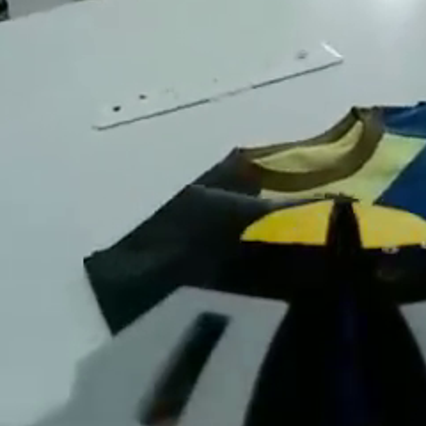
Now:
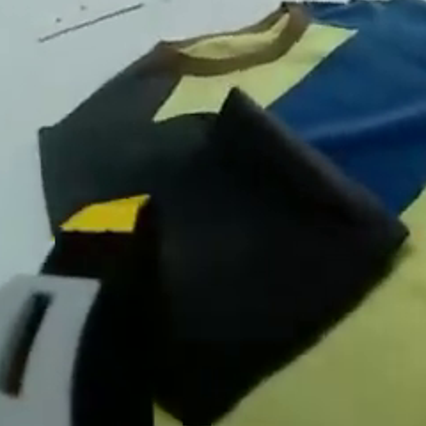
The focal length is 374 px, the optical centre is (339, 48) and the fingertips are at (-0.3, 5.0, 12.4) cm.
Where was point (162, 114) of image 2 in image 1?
[248, 233]
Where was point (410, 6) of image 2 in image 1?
out of view
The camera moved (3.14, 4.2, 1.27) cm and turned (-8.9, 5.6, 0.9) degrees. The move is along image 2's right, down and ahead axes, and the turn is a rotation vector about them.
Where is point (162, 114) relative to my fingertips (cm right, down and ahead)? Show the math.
In image 1: (248, 233)
Lens distortion: too large to triangulate
Depth ≈ 21.7 cm
Right of the camera ≈ -11.3 cm
Down from the camera ≈ 4.2 cm
Offset = (right, down, depth) - fingertips = (-11.3, 4.2, 21.7) - (-0.3, 5.0, 12.4) = (-11.0, -0.8, 9.3) cm
Between the fingers? no
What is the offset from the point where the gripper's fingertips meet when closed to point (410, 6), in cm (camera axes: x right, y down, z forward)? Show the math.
In image 1: out of view, so can't triangulate
Depth ≈ 33.6 cm
Right of the camera ≈ 6.5 cm
Down from the camera ≈ -3.9 cm
Offset = (right, down, depth) - fingertips = (6.5, -3.9, 33.6) - (-0.3, 5.0, 12.4) = (6.8, -8.9, 21.2) cm
Between the fingers? no
